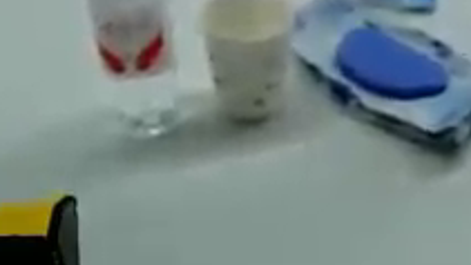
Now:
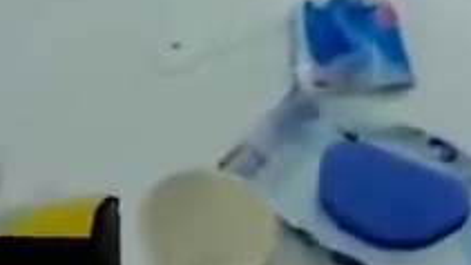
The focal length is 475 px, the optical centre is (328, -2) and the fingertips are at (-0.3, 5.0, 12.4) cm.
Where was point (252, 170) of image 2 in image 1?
[292, 28]
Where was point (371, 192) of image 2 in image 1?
[375, 59]
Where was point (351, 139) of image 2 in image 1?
[371, 27]
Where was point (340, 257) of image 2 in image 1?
[337, 87]
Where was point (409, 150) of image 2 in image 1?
[413, 42]
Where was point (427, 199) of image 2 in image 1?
[414, 70]
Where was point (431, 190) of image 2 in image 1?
[419, 66]
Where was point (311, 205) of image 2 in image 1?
[327, 58]
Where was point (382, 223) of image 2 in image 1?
[376, 76]
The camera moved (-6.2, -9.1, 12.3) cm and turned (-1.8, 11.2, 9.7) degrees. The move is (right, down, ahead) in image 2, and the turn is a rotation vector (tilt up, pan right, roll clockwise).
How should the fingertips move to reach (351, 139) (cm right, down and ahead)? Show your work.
Match in image 1: (371, 27)
Lens distortion: small
Corrected for the turn = (371, 27) rotated by (1.8, -11.2, -9.7) degrees = (281, 12)
Shift in y = 12 - 139 = -127 px
Pixels from centre = 12 - (-2) = 14 px
Depth = (focal length * move down - pixels from centre * move ahead) / shift = (475 * (-9.1) - 14 * 12.3) / (-127) = (-4322.5 - 172.2) / (-127) = -4494.7 / (-127) = 35.4 cm
Right of the camera: about 1.8 cm
Down from the camera: about 10.9 cm
Offset = (right, down, depth) - fingertips = (1.8, 10.9, 35.4) - (-0.3, 5.0, 12.4) = (2.1, 5.9, 23.0) cm
Between the fingers? no
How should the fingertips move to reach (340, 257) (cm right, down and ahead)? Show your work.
Match in image 1: (337, 87)
Lens distortion: too large to triangulate
Estimated depth: about 25.7 cm
Right of the camera: about 0.7 cm
Down from the camera: about 15.7 cm
Offset = (right, down, depth) - fingertips = (0.7, 15.7, 25.7) - (-0.3, 5.0, 12.4) = (1.0, 10.7, 13.3) cm
Between the fingers? no
